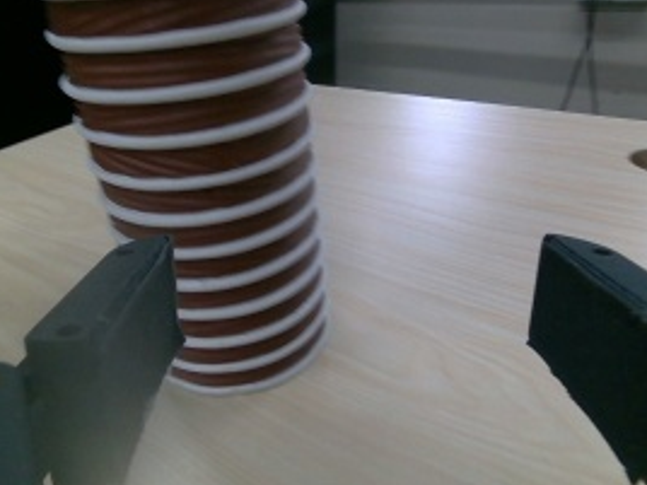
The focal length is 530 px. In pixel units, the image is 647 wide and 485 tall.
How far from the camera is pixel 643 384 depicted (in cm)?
7.5

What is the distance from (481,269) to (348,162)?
169mm

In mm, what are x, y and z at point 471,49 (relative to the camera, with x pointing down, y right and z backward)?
(-579, 444, -1572)

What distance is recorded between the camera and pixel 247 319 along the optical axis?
20.3 centimetres

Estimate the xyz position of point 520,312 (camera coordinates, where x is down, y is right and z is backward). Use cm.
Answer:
(3.3, 9.4, -25.3)

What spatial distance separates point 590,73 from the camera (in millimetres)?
1415

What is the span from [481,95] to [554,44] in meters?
0.25

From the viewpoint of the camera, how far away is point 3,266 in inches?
12.73

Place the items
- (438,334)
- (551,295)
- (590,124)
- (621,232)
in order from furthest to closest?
(590,124), (621,232), (438,334), (551,295)

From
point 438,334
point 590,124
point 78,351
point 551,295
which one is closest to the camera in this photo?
point 78,351

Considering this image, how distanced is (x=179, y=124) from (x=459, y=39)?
5.245ft

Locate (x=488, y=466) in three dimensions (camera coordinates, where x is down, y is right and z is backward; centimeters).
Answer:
(7.8, 5.8, -18.6)

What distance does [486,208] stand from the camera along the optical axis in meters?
0.34

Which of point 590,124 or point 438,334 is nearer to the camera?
point 438,334

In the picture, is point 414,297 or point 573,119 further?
point 573,119

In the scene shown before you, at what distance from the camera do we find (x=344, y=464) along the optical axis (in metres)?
0.19

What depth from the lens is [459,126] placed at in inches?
18.60

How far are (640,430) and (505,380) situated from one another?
148 mm

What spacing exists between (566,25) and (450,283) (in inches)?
54.75

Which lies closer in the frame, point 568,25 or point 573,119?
point 573,119

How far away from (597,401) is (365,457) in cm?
12.1

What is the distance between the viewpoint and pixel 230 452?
19.7cm

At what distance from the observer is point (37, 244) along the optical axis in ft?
1.13
